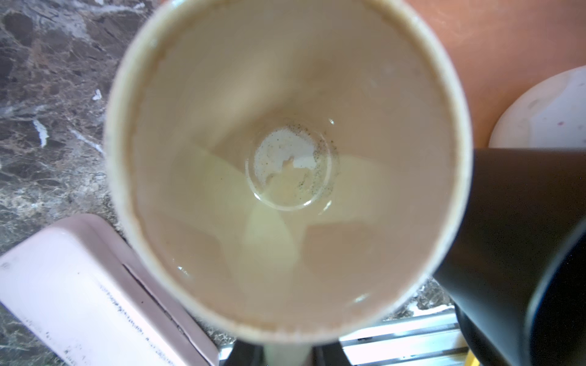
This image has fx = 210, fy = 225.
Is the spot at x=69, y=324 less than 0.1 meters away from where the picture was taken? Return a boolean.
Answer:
False
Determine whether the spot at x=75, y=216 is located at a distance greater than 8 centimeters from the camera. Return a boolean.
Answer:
True
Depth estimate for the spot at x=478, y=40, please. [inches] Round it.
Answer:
5 inches
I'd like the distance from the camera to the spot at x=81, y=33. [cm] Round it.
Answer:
13 centimeters
